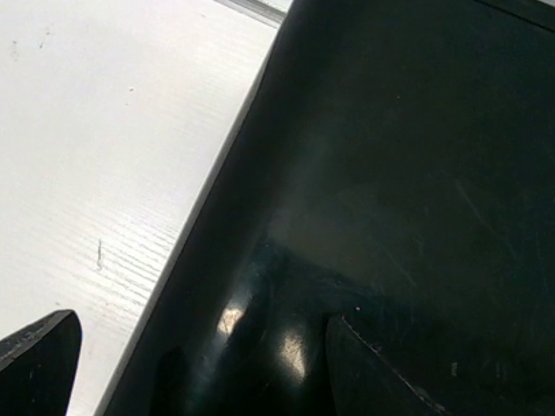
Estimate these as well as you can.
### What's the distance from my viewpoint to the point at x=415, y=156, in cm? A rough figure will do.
16 cm

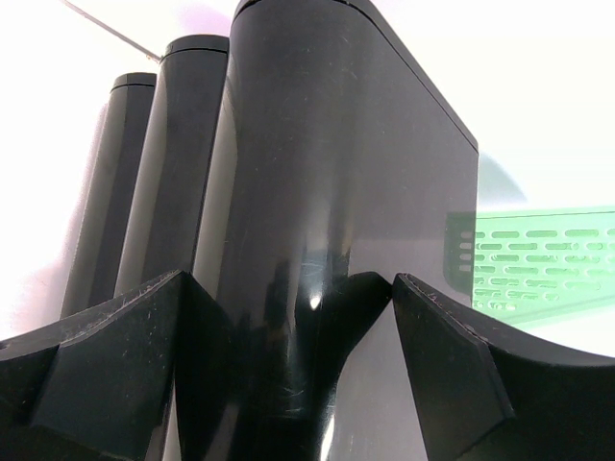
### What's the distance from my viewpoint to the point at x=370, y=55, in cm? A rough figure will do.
14 cm

